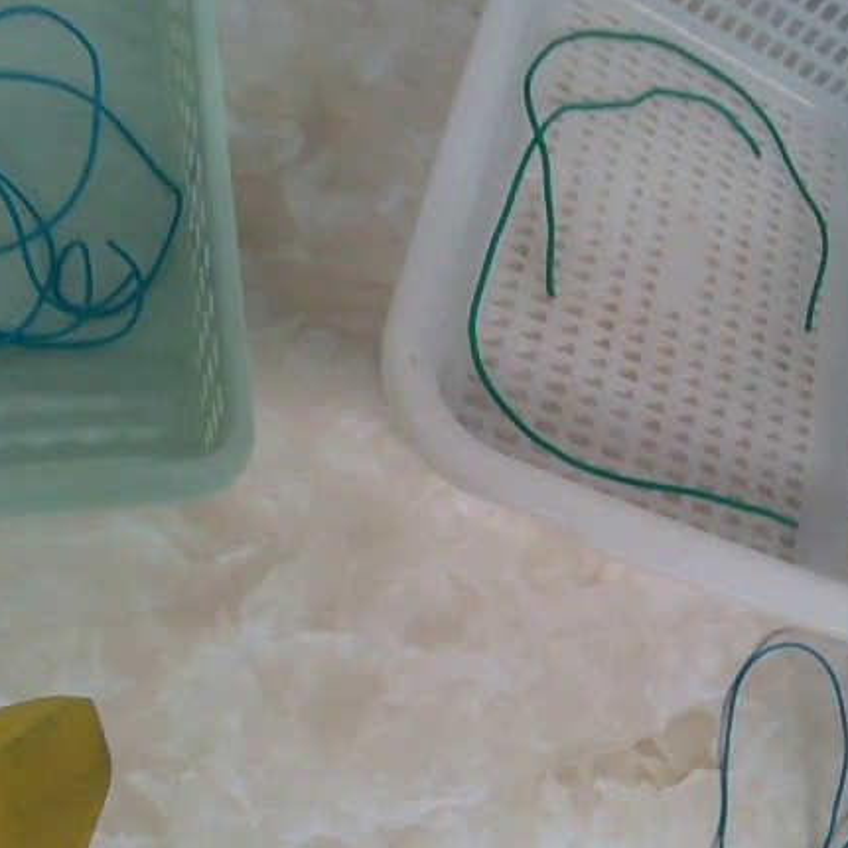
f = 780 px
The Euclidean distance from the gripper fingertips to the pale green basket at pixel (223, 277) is 0.162 m.
